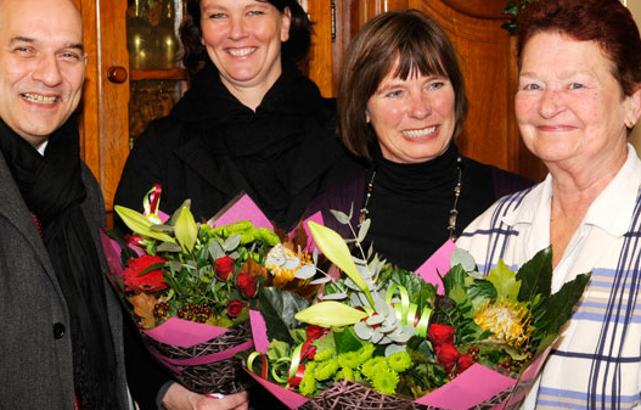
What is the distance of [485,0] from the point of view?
342cm

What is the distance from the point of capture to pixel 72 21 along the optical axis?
6.18ft

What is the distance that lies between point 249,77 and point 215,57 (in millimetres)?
124

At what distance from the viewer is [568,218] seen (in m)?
1.77

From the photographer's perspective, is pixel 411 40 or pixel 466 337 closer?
pixel 466 337

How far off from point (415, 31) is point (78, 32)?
0.87 meters

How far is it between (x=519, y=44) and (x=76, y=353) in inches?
46.8

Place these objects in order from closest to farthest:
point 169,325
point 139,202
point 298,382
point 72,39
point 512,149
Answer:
point 298,382 → point 169,325 → point 72,39 → point 139,202 → point 512,149

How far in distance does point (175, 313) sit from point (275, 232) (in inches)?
10.5

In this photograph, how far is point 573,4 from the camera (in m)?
1.64

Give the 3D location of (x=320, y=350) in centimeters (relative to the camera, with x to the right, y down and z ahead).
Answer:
(0, 23, 130)

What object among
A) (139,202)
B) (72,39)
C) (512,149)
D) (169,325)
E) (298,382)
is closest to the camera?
(298,382)

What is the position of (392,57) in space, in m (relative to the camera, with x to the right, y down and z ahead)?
(0.19, -0.39, 2.18)

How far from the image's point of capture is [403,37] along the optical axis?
217 cm

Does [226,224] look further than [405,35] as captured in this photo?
No

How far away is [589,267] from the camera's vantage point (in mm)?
1599

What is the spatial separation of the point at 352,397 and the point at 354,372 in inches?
1.6

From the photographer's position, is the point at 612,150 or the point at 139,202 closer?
the point at 612,150

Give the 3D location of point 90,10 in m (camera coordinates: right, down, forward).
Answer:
(-0.80, -0.68, 2.81)

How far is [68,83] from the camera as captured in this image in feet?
6.23

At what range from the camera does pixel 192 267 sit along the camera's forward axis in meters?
1.60

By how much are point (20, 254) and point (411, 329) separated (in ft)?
2.89

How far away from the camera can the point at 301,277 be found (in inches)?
56.8
